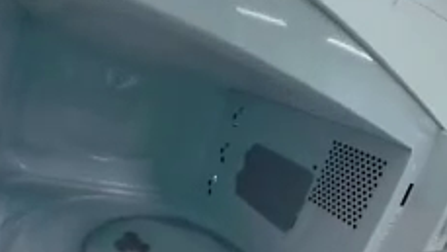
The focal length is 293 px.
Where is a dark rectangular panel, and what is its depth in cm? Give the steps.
Position in the image: (274, 186)
Endpoints: (257, 212), (286, 158)
Apparent size = sqrt((286 - 257)^2 + (212 - 158)^2) = 61 px
Real size: about 6.9 cm
Distance from the camera = focal length * real size / apparent size = 293 * 6.9 / 61 = 33.1 cm
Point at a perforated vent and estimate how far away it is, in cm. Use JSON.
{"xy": [346, 169], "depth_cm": 24.9}
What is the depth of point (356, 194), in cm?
23.6
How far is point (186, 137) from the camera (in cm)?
41.0
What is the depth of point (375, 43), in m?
1.697
